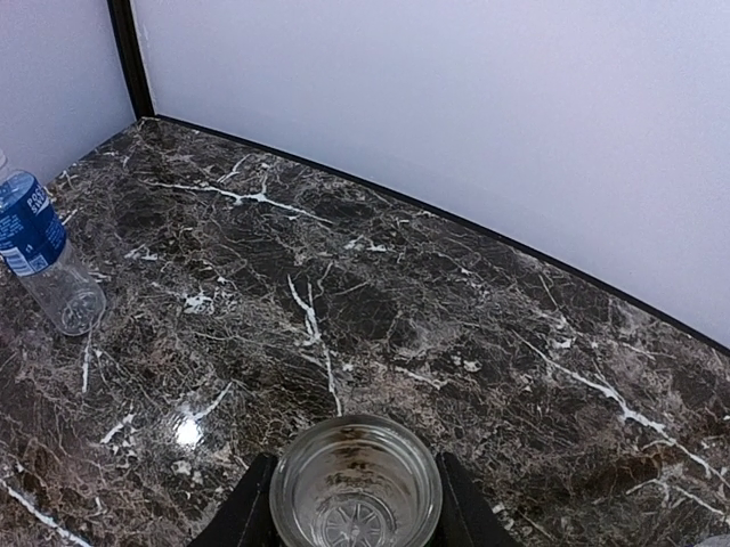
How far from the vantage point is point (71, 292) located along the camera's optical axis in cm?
29.2

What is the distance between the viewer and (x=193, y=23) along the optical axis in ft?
1.509

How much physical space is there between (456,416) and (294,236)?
0.249m

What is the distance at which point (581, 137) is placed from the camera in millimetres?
335

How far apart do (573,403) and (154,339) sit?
391mm

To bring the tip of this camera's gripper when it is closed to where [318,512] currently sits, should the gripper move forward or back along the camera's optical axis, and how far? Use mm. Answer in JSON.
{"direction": "back", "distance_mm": 18}

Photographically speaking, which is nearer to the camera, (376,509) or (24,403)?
(376,509)

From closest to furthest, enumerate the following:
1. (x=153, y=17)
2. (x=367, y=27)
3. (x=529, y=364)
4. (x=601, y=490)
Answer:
(x=601, y=490), (x=529, y=364), (x=367, y=27), (x=153, y=17)

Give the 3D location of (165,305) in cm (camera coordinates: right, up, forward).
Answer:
(-18.5, -3.1, 35.3)

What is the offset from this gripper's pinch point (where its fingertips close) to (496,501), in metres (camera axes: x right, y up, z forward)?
(0.109, -0.124, 0.159)

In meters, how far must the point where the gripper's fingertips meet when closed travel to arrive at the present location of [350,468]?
0.016

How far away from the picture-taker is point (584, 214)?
387 millimetres

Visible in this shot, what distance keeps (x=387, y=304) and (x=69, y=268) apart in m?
0.298

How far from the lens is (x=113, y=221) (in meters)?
0.426

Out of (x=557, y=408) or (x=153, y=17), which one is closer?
(x=557, y=408)

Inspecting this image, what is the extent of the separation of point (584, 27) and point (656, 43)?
70 millimetres

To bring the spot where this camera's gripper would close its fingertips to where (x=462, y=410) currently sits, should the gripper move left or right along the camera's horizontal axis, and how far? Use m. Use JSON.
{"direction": "right", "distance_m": 0.090}

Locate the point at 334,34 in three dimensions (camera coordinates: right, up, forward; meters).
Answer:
(-0.022, 0.274, 0.390)

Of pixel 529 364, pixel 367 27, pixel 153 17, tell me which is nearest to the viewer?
pixel 529 364

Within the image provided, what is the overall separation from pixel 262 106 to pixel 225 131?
4.31 inches

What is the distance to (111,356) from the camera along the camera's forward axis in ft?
1.026

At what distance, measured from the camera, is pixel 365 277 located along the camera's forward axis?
0.389 metres

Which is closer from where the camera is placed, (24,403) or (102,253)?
(24,403)

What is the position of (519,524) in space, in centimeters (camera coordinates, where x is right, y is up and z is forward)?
(12.7, -19.3, 24.0)

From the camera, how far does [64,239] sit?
0.271 meters

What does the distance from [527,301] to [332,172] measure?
0.295 m

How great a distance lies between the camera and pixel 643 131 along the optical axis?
291mm
